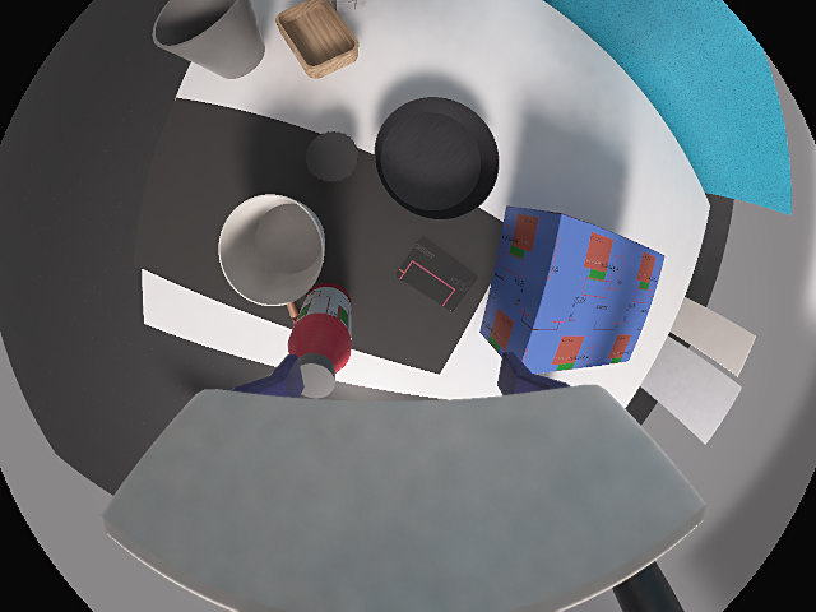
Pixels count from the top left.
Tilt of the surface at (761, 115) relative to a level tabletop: 90 deg
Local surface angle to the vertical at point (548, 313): 90 deg
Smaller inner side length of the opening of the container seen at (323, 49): 5.2 cm
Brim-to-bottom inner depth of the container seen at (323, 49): 2.1 cm
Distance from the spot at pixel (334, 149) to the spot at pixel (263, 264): 13.8 cm
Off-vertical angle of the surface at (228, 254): 4 deg
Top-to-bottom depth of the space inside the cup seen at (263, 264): 7.0 cm
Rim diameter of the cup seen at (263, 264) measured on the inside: 8.9 cm
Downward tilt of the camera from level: 65 deg
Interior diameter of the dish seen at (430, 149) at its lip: 12.5 cm
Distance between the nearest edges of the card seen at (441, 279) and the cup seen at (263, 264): 8.4 cm
